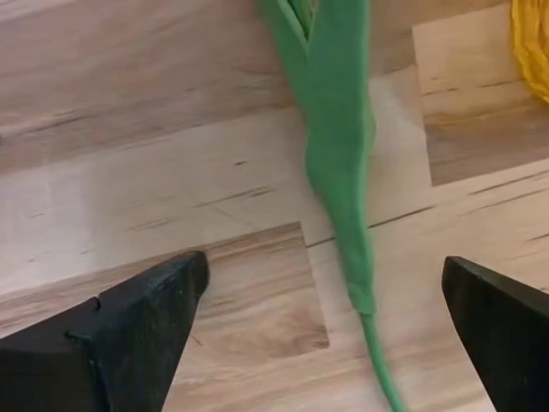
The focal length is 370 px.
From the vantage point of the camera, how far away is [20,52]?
87mm

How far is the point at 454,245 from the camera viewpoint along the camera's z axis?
0.313 ft

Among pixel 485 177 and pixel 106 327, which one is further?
pixel 485 177

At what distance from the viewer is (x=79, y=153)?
0.093m

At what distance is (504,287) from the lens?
0.265ft

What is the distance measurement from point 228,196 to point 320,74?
1.45 inches

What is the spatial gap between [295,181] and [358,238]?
0.021 meters

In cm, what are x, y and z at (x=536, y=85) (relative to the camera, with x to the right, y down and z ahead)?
(6.3, -2.9, 8.5)

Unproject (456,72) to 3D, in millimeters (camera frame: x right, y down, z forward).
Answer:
(42, -31, 83)

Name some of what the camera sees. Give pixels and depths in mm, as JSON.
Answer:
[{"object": "stem", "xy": [356, 261], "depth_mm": 95}]

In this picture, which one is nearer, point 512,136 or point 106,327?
point 106,327

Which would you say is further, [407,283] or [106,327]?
[407,283]

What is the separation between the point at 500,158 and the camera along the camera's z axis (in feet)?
0.290

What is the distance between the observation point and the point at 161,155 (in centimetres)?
9.3

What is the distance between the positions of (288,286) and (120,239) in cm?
4.6

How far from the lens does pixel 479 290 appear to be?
0.086 meters

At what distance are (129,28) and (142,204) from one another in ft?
0.135

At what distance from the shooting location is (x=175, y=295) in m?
0.089
